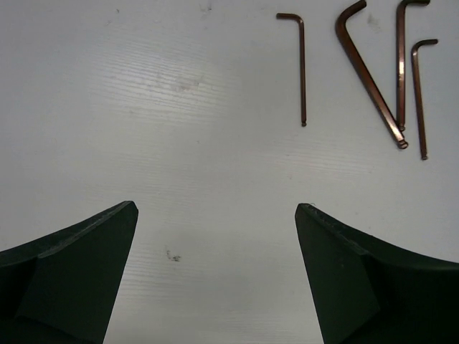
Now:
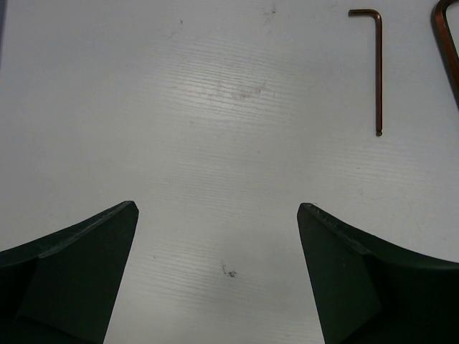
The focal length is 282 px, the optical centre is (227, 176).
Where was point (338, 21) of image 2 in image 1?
[268, 22]
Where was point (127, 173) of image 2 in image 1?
[64, 164]
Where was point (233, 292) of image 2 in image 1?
[178, 275]
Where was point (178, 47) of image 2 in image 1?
[116, 37]
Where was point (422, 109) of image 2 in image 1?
[338, 103]
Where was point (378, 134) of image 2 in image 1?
[303, 125]
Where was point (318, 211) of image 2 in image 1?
on the gripper
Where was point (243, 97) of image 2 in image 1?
[182, 88]
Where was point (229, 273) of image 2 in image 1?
[174, 258]
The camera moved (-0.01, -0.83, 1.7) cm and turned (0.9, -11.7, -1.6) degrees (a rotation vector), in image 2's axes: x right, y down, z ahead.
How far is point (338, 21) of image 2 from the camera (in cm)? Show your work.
Match in image 1: (268, 22)
Lens distortion: small
Corrected for the turn = (268, 22) rotated by (-0.9, 11.7, 1.6) degrees = (333, 22)
Parallax in x = 333 - 338 = -5 px, too small to triangulate
Estimated depth ≈ 27.9 cm
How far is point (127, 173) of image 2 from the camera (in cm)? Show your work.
Match in image 1: (64, 164)
Lens distortion: small
Corrected for the turn = (64, 164) rotated by (-0.9, 11.7, 1.6) degrees = (134, 166)
Parallax in x = 134 - 127 = 7 px, too small to triangulate
Estimated depth ≈ 29.7 cm
